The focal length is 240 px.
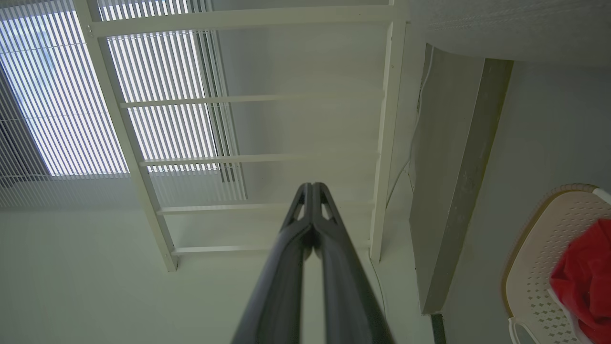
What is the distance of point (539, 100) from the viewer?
45.8 cm

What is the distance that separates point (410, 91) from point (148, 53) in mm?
981

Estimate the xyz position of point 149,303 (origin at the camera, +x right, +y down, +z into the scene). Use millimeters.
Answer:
(-641, 543, 939)

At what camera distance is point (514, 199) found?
21.19 inches

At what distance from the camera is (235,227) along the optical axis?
103.9 cm

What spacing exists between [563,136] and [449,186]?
0.970ft

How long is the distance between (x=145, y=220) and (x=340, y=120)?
3.379 ft

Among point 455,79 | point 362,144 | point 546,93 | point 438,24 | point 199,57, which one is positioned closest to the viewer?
point 438,24

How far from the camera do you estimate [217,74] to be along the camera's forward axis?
864mm

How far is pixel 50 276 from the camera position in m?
1.005

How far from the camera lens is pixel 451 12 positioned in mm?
243

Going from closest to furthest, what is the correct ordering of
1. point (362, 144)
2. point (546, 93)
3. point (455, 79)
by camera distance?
point (546, 93) < point (455, 79) < point (362, 144)

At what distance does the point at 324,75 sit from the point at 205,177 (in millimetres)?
688

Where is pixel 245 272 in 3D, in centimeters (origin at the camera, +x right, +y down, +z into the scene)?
(-24.8, 42.0, 97.3)

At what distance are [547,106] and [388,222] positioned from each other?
2.210 feet

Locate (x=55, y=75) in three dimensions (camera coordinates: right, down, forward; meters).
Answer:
(-1.093, -0.427, 0.957)

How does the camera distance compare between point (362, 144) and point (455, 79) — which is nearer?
point (455, 79)

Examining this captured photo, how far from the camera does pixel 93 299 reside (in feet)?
3.128

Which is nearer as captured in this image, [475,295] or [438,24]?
[438,24]

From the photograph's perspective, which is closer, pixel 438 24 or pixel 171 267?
pixel 438 24

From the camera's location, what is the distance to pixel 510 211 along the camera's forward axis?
0.553m

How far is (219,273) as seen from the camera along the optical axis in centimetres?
97.9

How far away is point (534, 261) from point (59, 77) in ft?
5.541
